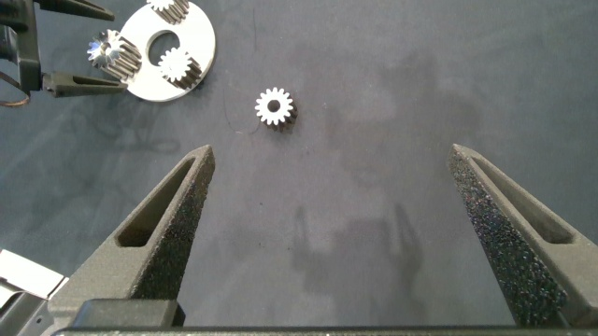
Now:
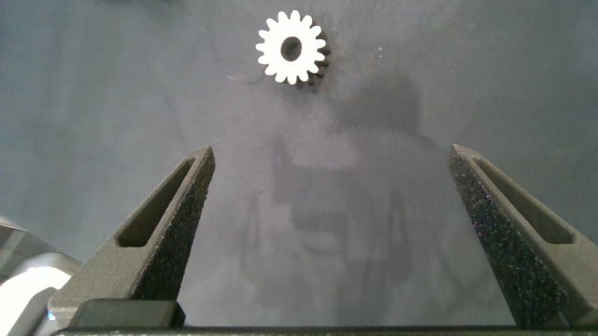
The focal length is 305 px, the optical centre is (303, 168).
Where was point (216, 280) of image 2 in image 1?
[229, 285]
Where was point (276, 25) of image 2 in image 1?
[265, 96]
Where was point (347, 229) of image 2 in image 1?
[323, 219]
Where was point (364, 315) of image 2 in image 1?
[348, 288]
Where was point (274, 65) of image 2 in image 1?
[265, 115]
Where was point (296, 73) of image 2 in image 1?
[278, 117]
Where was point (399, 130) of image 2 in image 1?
[344, 146]
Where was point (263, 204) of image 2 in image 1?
[263, 213]
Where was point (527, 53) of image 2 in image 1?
[403, 95]
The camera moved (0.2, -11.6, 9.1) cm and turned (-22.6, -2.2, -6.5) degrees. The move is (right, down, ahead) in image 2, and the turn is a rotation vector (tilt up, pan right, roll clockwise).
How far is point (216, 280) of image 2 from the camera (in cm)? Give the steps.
In image 1: (229, 285)
Lens distortion: small
Corrected for the turn = (229, 285) rotated by (22.6, 2.2, 6.5) degrees = (240, 152)
Parallax in y = 152 - 280 = -128 px
Pixels from centre = 152 - 168 = -16 px
Depth = (focal length * move down - pixels from centre * move ahead) / parallax = (305 * (-11.6) - (-16) * 9.1) / (-128) = (-3538 - (-145.6)) / (-128) = -3392.4 / (-128) = 26.5 cm
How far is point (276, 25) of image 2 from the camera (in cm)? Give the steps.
In image 1: (265, 96)
Lens distortion: small
Corrected for the turn = (265, 96) rotated by (22.6, 2.2, 6.5) degrees = (288, -56)
Parallax in y = -56 - 25 = -81 px
Pixels from centre = -56 - 168 = -224 px
Depth = (focal length * move down - pixels from centre * move ahead) / parallax = (305 * (-11.6) - (-224) * 9.1) / (-81) = (-3538 - (-2038.4)) / (-81) = -1499.6 / (-81) = 18.5 cm
